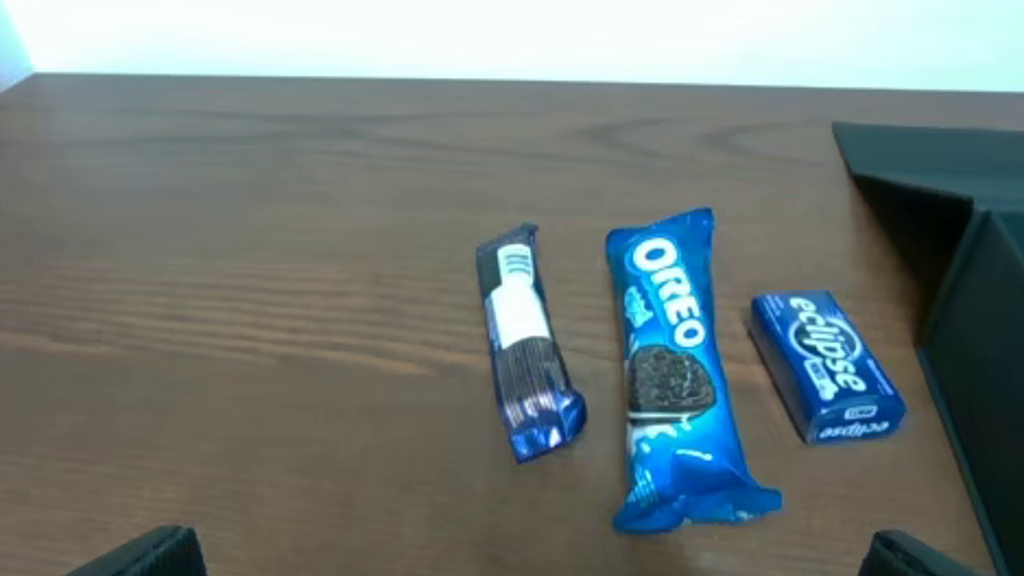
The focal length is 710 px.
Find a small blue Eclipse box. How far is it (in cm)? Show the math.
Location: (837, 391)
Opposite edges: (777, 388), (863, 345)
Span in the image = sqrt((863 - 777)^2 + (388 - 345)^2) = 96 px
Physical span: about 4.1 cm
Distance = focal length * physical span / span in the image = 710 * 4.1 / 96 = 30.3 cm
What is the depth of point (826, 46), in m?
0.568
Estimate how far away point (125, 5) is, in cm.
61.8
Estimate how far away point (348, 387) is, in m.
0.331
